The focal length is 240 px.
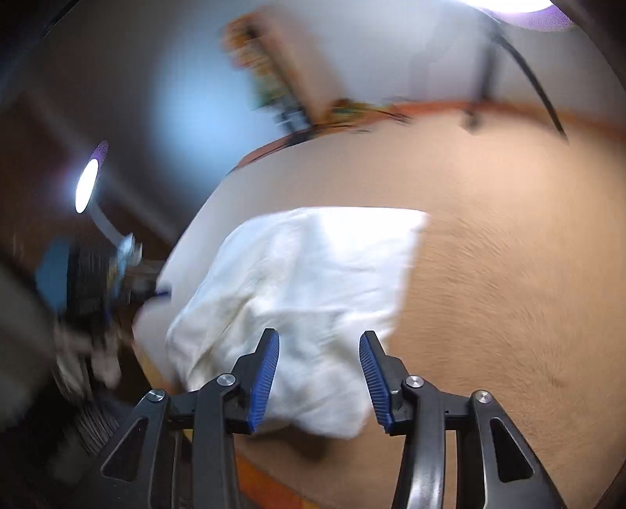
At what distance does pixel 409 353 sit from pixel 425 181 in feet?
0.62

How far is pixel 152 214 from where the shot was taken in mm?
1422

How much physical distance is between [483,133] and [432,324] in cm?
28.2

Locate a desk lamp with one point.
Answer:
(87, 186)

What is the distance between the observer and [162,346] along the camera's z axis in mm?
328

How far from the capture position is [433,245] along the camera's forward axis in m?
0.19

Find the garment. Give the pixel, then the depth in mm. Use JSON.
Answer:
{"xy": [313, 282], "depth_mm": 195}

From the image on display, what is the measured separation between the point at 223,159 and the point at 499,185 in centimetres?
82.7

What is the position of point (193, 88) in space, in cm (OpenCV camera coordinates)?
(-35.4, -52.8, 48.3)

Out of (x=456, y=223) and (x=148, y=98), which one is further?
(x=148, y=98)

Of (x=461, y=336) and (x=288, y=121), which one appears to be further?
(x=288, y=121)

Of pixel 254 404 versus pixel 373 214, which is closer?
pixel 254 404

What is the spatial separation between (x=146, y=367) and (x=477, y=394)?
461mm

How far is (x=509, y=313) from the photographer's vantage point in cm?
12.9

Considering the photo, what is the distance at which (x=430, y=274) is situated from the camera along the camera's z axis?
0.597 feet

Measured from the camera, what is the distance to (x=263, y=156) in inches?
21.83

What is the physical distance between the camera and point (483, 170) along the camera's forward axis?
20.5cm

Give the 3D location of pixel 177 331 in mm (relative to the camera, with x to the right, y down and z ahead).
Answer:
(-135, 59, 204)

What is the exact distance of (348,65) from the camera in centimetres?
34.6
